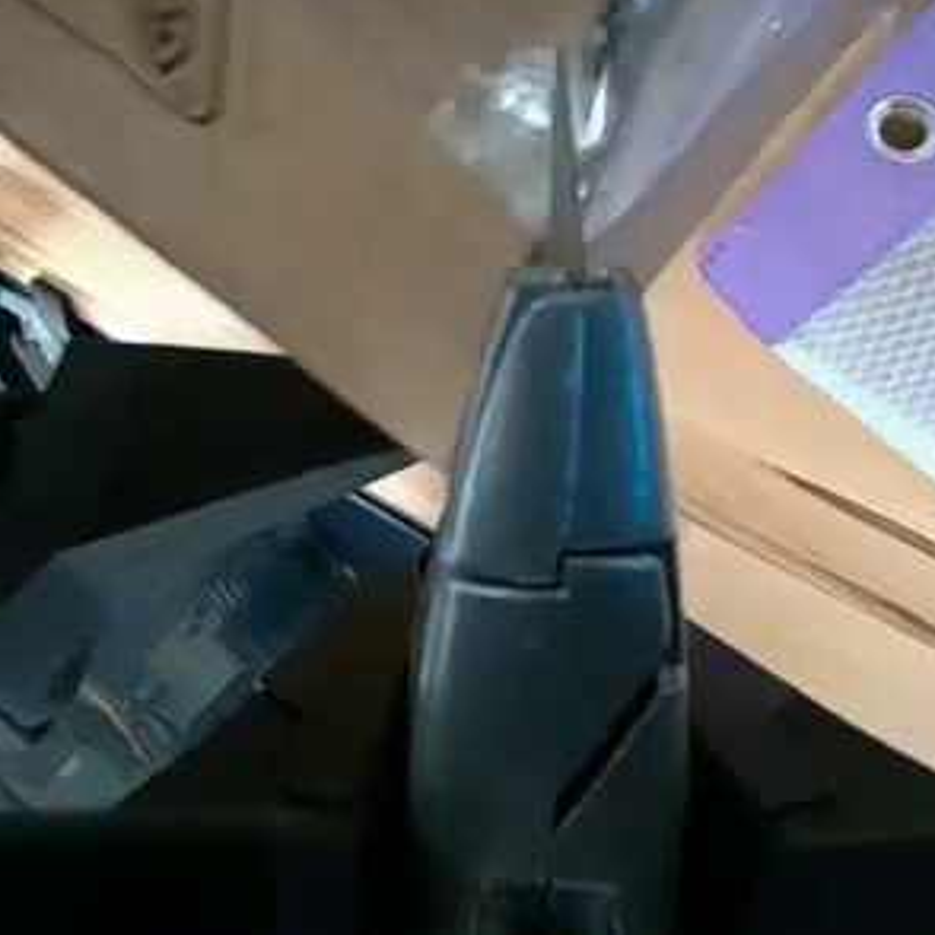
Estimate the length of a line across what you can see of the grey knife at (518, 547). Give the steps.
Physical size: about 1.6 cm
Opposite edges: (430, 547), (675, 547)
Size in the image = 675 - 430 = 245 px
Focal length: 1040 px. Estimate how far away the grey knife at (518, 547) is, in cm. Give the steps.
Distance from the camera = focal length * physical size / size in the image = 1040 * 1.6 / 245 = 6.8 cm
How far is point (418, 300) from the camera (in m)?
0.111
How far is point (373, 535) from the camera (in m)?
0.457
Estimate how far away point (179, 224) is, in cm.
12.3
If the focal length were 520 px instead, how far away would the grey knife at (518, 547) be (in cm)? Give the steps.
Distance from the camera = focal length * physical size / size in the image = 520 * 1.6 / 245 = 3.4 cm
